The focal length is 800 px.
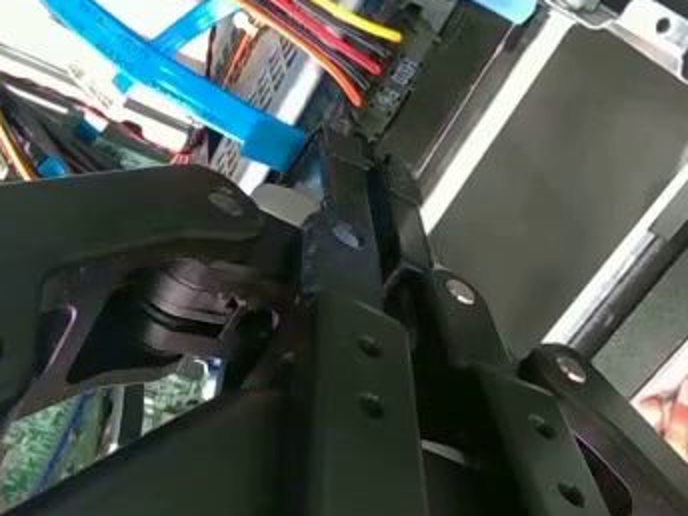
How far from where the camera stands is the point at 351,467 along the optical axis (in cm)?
7.6

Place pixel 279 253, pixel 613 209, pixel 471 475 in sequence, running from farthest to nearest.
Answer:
pixel 613 209, pixel 279 253, pixel 471 475

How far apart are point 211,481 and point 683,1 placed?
0.136m

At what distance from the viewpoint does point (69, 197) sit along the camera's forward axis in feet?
0.315

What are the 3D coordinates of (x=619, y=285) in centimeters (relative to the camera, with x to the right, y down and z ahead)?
(6.3, 0.6, 18.5)

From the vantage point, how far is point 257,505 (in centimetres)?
7.7

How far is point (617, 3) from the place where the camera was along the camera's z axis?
16.0 cm

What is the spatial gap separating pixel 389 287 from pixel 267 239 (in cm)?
2.4

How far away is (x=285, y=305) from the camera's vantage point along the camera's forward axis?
0.386ft

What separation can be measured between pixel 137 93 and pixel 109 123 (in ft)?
0.045

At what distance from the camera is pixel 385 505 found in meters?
0.074

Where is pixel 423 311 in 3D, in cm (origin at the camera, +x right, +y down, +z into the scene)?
(1.2, 0.8, 12.4)

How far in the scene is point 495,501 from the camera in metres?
0.091

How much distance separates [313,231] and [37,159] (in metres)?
0.180

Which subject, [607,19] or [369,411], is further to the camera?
[607,19]

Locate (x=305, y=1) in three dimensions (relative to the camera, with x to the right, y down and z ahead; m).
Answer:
(-0.008, -0.050, 0.153)

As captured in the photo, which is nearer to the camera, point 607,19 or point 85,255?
point 85,255

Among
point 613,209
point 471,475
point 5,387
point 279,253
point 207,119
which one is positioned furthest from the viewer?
point 613,209

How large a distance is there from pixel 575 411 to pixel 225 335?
0.052 m

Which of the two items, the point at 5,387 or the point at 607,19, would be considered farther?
the point at 607,19

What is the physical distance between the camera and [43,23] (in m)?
0.297

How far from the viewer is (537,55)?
16.7cm

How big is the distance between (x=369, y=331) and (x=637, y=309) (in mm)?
105
